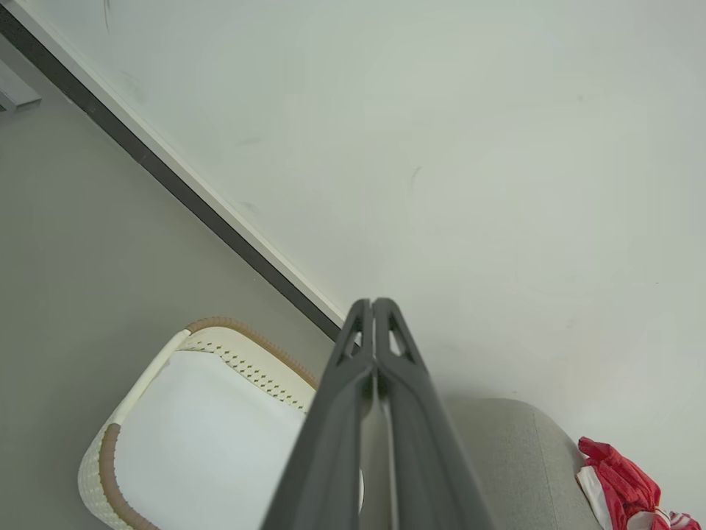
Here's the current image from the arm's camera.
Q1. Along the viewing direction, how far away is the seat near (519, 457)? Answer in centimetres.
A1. 56.7 centimetres

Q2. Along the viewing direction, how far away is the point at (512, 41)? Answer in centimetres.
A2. 46.2 centimetres

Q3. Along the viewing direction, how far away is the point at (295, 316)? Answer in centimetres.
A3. 77.3 centimetres

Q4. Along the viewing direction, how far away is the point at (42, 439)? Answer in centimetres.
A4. 37.9 centimetres

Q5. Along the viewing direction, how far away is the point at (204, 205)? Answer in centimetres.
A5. 68.3 centimetres

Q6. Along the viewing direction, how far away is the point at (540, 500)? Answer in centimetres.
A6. 50.6 centimetres

